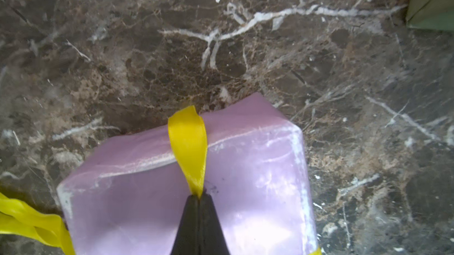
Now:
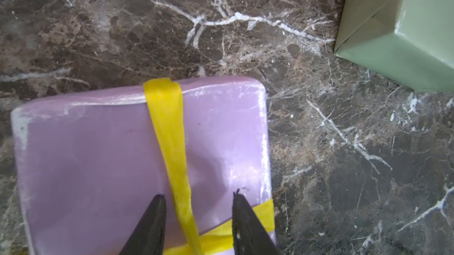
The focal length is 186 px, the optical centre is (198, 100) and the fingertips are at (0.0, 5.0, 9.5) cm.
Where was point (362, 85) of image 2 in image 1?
out of view
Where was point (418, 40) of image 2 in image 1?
out of view
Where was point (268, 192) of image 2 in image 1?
[312, 243]
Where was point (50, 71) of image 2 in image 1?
[87, 124]
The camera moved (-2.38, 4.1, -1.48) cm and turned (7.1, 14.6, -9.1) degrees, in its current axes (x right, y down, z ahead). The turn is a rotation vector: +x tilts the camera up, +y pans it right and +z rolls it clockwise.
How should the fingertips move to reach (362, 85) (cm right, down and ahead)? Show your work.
In image 1: out of view, so can't triangulate
Depth by eye: about 24.2 cm
Right of the camera: about 21.5 cm
Down from the camera: about -1.9 cm
From the fingertips = (right, down, depth) - fingertips = (21.5, -1.9, 24.2) - (0.0, 5.0, 9.5) = (21.5, -6.9, 14.7) cm
Between the fingers? no
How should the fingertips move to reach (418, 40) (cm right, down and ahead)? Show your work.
In image 1: out of view, so can't triangulate
Depth by eye: about 17.8 cm
Right of the camera: about 21.2 cm
Down from the camera: about -5.5 cm
From the fingertips = (right, down, depth) - fingertips = (21.2, -5.5, 17.8) - (0.0, 5.0, 9.5) = (21.2, -10.5, 8.3) cm
Between the fingers? no
